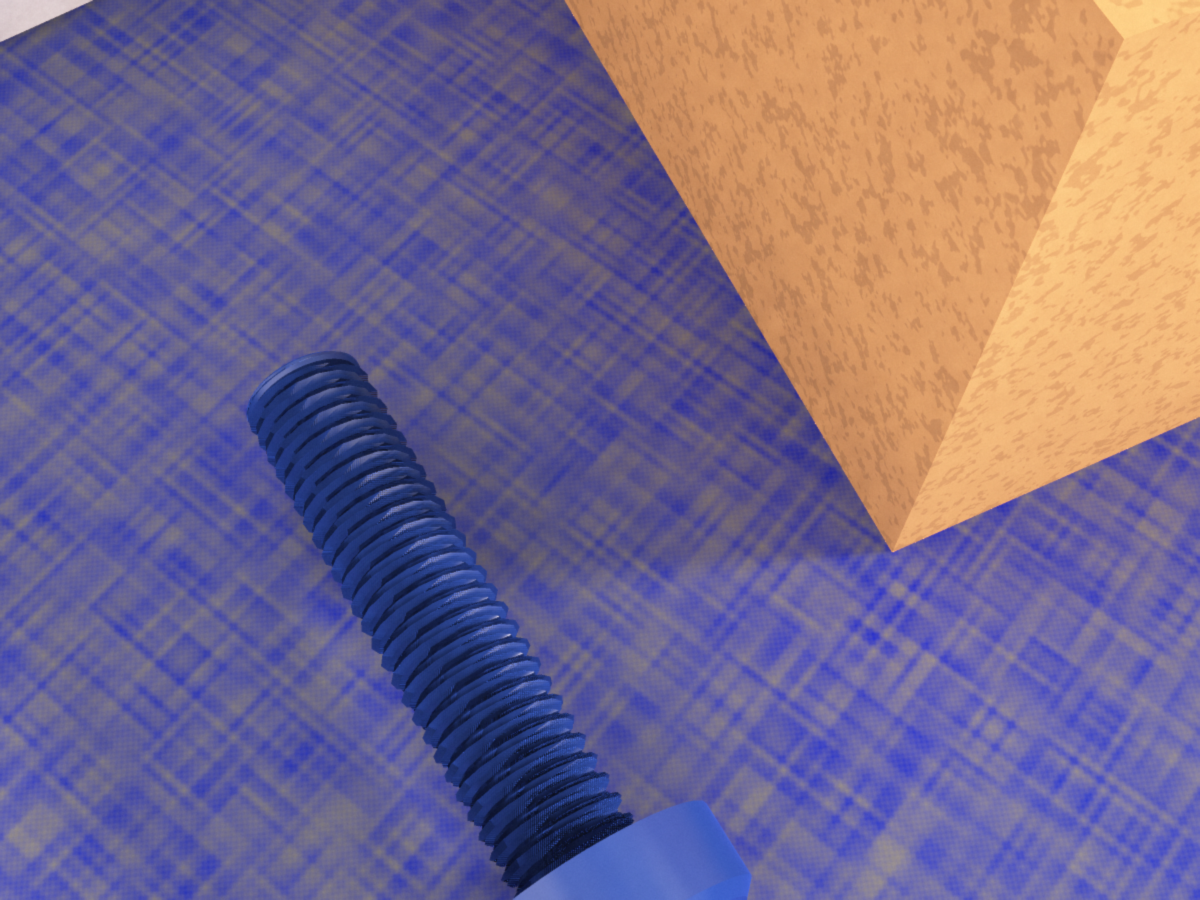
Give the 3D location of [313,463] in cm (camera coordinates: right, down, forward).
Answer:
(-4.2, 0.2, 22.5)

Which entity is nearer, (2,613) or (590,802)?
(590,802)

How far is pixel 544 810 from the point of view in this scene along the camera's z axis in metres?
0.200

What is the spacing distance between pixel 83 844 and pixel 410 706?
2.15 inches

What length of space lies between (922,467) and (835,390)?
0.026 m

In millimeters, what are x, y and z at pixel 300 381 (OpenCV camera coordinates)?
(-45, -10, 228)

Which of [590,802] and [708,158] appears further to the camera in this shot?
[708,158]

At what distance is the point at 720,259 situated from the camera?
27.2 cm

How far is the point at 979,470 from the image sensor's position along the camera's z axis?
231 millimetres

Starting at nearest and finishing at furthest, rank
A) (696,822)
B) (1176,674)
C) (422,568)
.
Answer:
(696,822)
(422,568)
(1176,674)

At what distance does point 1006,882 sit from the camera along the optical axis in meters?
0.224

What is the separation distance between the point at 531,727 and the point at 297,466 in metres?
0.054

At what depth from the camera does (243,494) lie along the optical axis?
251 millimetres

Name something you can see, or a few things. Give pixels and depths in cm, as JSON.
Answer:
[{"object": "bolt", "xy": [469, 657], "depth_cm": 21.1}]

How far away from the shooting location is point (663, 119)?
27.2cm

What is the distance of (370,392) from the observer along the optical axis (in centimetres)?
23.7

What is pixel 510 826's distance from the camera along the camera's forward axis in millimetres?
201

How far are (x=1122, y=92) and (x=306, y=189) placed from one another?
0.549 ft
